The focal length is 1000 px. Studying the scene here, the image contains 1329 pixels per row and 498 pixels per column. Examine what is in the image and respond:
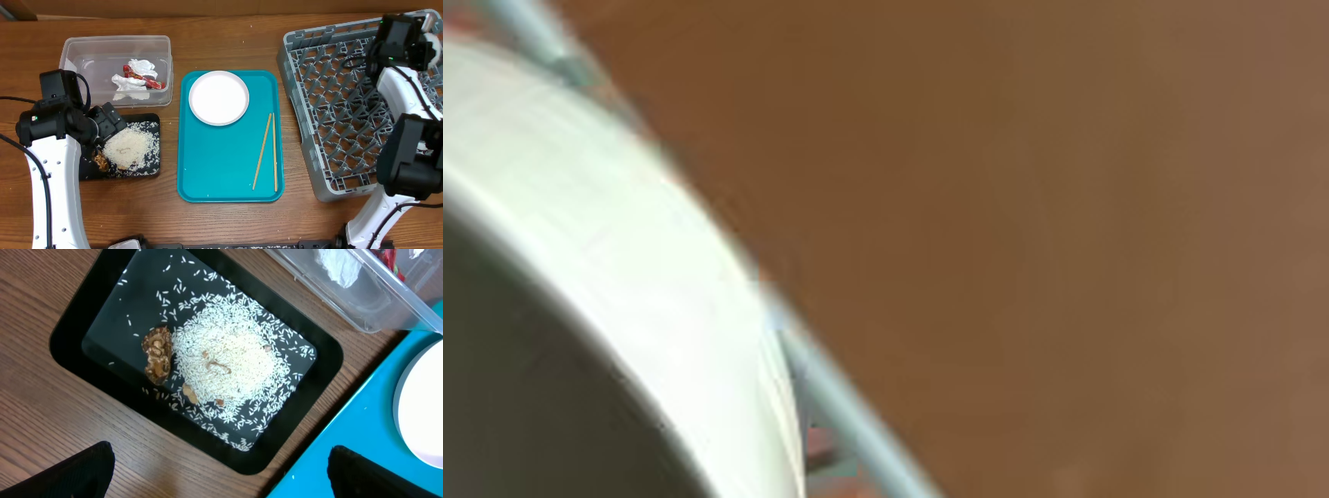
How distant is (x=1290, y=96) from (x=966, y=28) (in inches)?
4.37

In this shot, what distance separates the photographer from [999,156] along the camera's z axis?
377mm

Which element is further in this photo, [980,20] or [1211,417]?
[1211,417]

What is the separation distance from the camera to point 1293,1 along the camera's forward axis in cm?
33.0

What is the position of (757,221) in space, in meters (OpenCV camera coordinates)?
(-0.055, -0.012, 0.415)

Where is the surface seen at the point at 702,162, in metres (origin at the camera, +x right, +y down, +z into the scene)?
(-0.077, -0.036, 0.411)

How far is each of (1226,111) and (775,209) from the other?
0.575 feet

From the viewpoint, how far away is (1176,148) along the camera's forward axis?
1.177 ft

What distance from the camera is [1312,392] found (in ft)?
1.25

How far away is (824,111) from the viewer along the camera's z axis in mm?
388

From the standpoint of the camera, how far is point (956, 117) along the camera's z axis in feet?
1.23

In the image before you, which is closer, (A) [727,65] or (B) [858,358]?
(A) [727,65]

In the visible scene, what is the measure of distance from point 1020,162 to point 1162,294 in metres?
0.07

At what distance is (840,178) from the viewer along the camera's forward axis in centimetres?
39.7

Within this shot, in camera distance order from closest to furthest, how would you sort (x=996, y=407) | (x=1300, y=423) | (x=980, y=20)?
(x=980, y=20) < (x=1300, y=423) < (x=996, y=407)

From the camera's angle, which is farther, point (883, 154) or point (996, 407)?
point (996, 407)

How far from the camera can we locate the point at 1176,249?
0.37m

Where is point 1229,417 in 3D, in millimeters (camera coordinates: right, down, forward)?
(130, 65, 394)

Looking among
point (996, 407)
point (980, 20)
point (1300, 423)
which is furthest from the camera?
point (996, 407)

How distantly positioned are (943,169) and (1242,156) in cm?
10.5

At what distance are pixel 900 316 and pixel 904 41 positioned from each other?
0.11m

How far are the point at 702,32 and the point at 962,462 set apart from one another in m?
0.21

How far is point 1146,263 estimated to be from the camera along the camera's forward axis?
378mm
